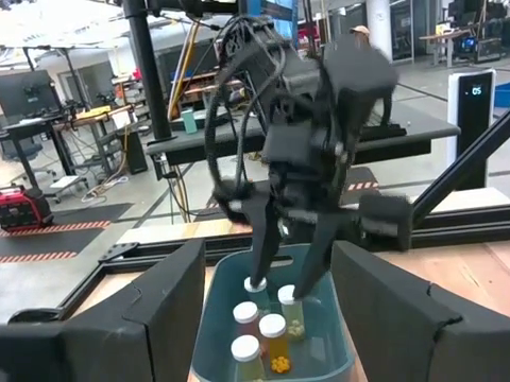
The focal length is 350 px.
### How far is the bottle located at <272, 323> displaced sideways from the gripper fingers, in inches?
1.0 inches right

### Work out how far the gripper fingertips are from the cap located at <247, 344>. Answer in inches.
around 10.2 inches

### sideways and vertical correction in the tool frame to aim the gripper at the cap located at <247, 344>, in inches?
0.1 inches left and 7.7 inches down

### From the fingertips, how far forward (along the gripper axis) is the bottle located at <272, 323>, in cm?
around 19.4 centimetres

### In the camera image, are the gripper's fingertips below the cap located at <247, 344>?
no

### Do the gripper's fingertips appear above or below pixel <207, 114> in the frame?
below

